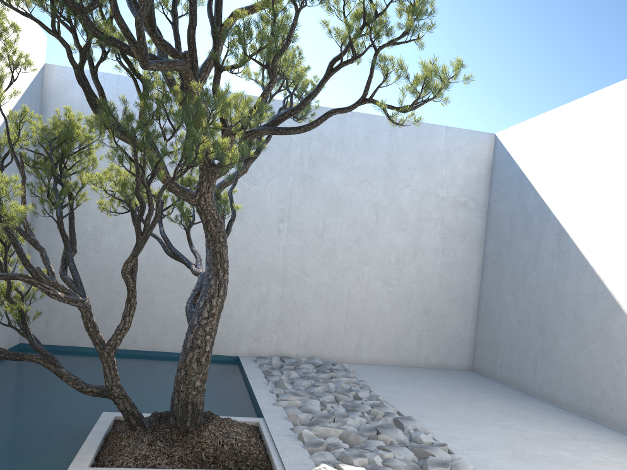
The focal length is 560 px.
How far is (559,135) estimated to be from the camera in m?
5.35

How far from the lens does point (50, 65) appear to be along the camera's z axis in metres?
5.60

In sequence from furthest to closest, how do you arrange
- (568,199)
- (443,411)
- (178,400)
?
(568,199) > (443,411) > (178,400)

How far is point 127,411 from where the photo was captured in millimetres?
2811

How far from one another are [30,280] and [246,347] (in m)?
3.59

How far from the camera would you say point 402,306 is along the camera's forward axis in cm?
624

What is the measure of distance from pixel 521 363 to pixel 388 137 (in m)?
2.78

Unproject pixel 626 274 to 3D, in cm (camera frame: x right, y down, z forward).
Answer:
(241, 31, 428)

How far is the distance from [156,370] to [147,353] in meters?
0.76

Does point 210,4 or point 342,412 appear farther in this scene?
point 342,412

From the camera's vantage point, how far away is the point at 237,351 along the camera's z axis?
5.85 metres

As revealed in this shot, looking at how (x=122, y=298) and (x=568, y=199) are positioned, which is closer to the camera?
(x=568, y=199)

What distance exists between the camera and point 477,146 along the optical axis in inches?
256

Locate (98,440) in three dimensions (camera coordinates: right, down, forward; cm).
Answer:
(-114, 108, 287)

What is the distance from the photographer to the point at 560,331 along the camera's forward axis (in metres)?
4.94

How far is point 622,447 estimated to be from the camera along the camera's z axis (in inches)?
144

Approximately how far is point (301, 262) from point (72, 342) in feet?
8.08

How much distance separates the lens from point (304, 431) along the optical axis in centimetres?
320

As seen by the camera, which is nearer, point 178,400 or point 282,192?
point 178,400

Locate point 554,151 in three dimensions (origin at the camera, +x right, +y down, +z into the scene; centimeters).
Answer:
(230, -79, 538)

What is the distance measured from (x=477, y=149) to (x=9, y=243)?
5095 mm

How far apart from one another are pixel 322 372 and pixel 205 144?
11.4 feet

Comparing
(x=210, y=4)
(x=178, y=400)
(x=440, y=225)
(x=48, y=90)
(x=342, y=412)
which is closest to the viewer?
(x=210, y=4)
